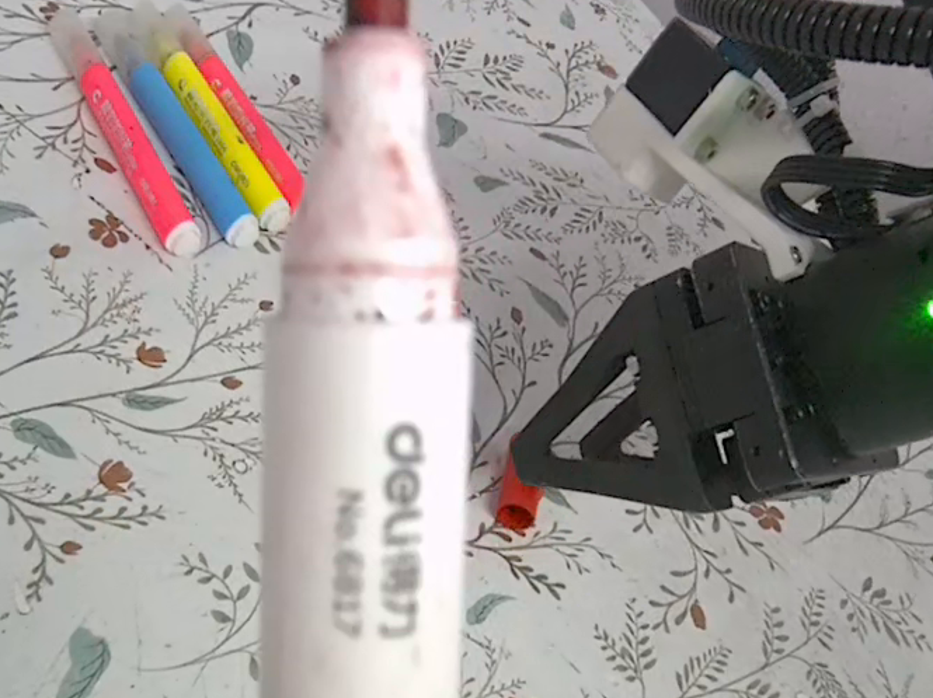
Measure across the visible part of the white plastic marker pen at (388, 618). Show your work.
Real size ≈ 1.4 cm
Edges: (263, 614), (460, 621)
Size in the image = √((460 − 263)² + (621 − 614)²) = 197 px
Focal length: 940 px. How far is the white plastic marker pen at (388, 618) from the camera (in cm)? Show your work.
Depth = focal length × real size / size in the image = 940 × 1.4 / 197 = 6.7 cm
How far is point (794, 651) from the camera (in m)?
0.39
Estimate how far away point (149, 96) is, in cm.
42.1
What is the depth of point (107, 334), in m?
0.35
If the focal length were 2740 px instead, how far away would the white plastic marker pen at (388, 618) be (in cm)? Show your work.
Depth = focal length × real size / size in the image = 2740 × 1.4 / 197 = 19.5 cm
